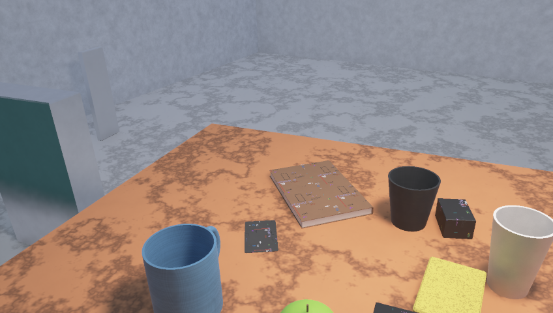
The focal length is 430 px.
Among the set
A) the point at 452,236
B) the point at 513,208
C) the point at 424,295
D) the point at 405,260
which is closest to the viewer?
the point at 424,295

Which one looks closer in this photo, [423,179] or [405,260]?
[405,260]

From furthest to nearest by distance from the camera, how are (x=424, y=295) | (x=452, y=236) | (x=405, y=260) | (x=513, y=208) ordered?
1. (x=452, y=236)
2. (x=405, y=260)
3. (x=513, y=208)
4. (x=424, y=295)

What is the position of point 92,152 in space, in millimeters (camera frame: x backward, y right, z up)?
(-1517, -651, 13)

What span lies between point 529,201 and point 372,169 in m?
0.30

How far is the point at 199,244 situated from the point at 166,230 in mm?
48

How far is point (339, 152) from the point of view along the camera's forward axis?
3.275 feet

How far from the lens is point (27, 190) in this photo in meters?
1.57

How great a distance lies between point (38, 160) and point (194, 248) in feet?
3.69

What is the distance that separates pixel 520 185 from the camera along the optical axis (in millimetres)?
841

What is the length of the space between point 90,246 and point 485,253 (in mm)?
629

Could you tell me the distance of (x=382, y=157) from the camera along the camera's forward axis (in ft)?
3.17

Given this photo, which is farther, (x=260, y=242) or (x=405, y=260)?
(x=260, y=242)

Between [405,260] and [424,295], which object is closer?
[424,295]

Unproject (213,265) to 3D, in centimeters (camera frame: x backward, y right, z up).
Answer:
(-52.9, -7.8, -13.5)

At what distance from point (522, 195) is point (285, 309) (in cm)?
56.3

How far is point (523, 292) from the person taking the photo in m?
0.57

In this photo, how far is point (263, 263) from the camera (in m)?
0.65

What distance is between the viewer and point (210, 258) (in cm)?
51.9

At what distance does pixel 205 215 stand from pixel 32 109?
911 mm

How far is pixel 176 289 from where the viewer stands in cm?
50.7

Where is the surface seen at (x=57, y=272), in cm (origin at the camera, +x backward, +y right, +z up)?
(-64.7, -33.1, -17.6)

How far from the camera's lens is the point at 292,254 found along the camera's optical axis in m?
0.67
